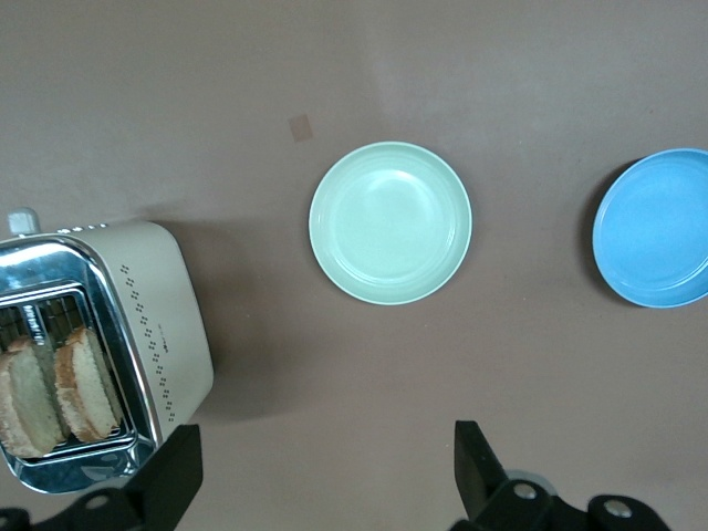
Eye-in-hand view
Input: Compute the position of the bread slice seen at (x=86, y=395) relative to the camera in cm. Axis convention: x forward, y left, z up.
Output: (36.3, 23.1, -10.7)
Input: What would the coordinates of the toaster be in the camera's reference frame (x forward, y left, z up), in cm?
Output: (38.9, 22.4, -0.8)
